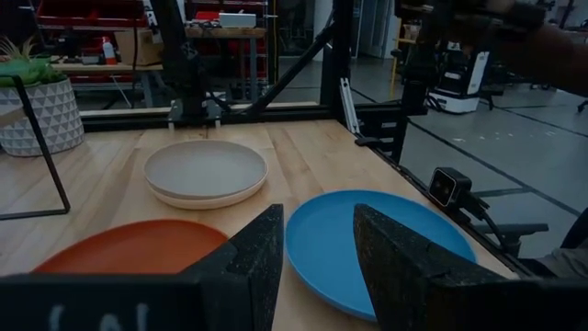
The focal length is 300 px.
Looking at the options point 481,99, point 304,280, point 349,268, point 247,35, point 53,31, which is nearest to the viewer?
point 304,280

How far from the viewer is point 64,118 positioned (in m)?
0.553

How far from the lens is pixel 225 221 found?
15.34 inches

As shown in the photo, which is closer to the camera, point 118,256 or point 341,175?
point 118,256

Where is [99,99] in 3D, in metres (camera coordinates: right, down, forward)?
(-2.270, -0.793, 3.410)

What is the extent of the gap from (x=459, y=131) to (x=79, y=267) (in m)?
3.628

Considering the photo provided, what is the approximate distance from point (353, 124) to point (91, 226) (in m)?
0.557

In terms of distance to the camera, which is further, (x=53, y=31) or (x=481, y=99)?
(x=481, y=99)

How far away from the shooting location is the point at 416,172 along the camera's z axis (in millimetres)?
2346

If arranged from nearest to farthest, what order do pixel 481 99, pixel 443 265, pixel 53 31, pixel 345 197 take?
pixel 443 265, pixel 345 197, pixel 53 31, pixel 481 99

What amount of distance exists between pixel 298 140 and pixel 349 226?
0.320m

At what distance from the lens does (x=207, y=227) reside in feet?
1.099

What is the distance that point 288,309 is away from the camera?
0.896 ft

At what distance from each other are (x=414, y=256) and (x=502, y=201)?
7.847 ft

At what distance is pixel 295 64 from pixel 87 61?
240.0 centimetres

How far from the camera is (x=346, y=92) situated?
0.750 meters

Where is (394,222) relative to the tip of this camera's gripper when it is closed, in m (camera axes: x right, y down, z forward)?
(0.019, -0.003, -0.022)

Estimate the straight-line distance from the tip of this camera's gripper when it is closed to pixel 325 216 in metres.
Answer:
0.280

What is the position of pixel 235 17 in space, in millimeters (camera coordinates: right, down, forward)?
(-476, -1185, 2332)

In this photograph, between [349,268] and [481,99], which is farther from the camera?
[481,99]

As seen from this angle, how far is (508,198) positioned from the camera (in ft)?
6.725

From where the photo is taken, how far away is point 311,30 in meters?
4.997

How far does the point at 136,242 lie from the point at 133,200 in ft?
0.379

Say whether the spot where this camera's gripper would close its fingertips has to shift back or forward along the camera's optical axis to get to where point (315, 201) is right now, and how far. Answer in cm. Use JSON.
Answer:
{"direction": "forward", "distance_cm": 27.8}

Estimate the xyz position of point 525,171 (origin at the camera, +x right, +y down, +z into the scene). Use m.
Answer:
(1.888, 0.025, 2.419)

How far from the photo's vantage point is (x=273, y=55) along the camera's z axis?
353.9 centimetres

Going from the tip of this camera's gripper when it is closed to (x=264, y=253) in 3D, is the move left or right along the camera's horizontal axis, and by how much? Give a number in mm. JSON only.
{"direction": "left", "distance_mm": 18}
